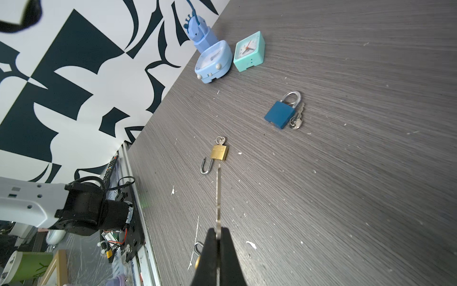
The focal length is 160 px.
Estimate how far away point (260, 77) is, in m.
0.335
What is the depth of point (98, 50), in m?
0.482
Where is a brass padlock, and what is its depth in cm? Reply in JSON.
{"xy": [219, 149], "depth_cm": 31.4}
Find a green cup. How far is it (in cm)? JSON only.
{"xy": [32, 270], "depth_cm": 52.0}
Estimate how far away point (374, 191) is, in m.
0.172
